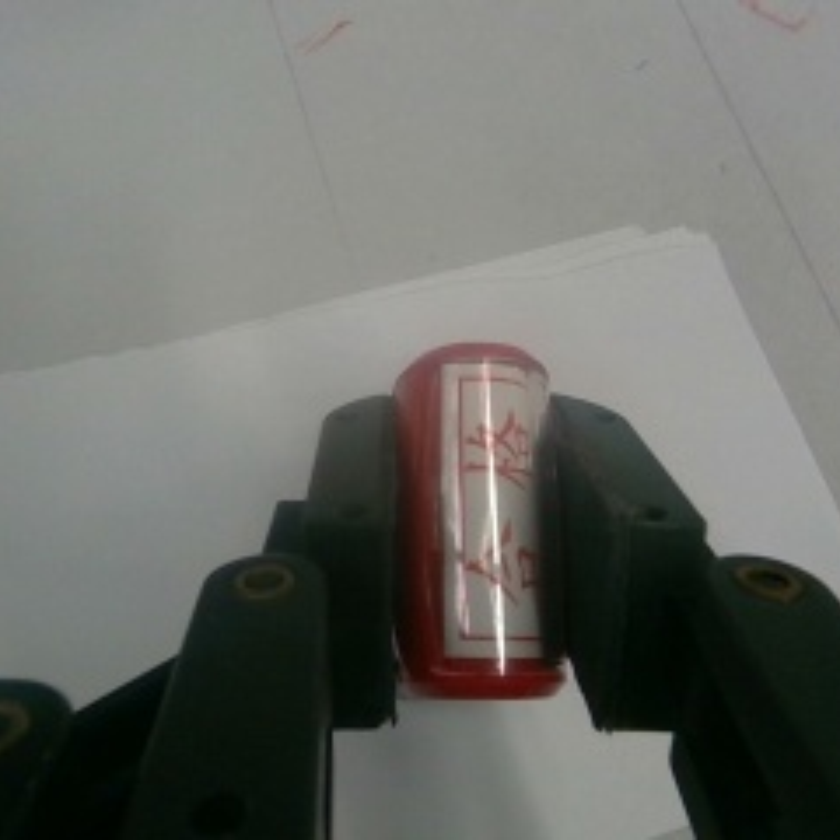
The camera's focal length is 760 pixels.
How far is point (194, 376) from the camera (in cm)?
14.1
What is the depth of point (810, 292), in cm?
15.4
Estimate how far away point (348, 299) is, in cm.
14.8
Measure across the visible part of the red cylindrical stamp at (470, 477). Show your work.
Physical size ≈ 4.3 cm
Endpoints: (464, 344), (481, 697)
Size in the image = √((481 - 464)² + (697 - 344)²) = 353 px
